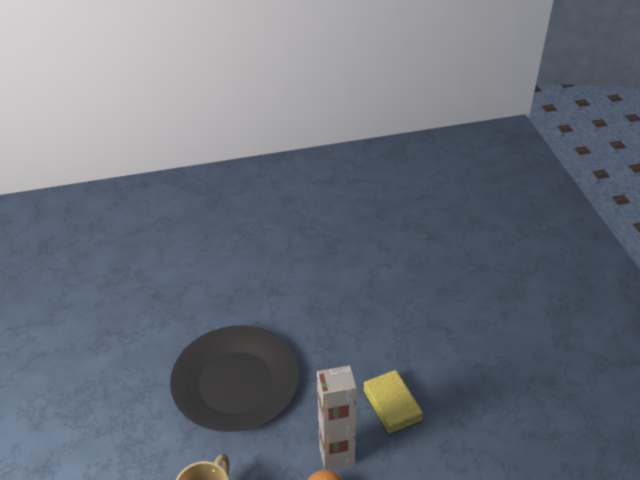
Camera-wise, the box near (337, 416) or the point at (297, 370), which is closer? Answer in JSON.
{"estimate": "box near (337, 416)"}
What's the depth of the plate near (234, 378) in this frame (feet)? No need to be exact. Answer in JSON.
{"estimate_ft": 4}
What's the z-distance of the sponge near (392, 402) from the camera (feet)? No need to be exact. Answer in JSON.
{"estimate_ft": 4}
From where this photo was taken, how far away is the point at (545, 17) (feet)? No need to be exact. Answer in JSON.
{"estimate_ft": 6}
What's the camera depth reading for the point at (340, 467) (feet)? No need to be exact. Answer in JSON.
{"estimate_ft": 4}
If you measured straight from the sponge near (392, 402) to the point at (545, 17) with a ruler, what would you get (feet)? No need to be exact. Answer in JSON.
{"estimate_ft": 3}
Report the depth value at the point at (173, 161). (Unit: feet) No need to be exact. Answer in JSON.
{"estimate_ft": 6}
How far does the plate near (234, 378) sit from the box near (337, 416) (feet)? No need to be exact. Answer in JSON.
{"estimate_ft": 1}
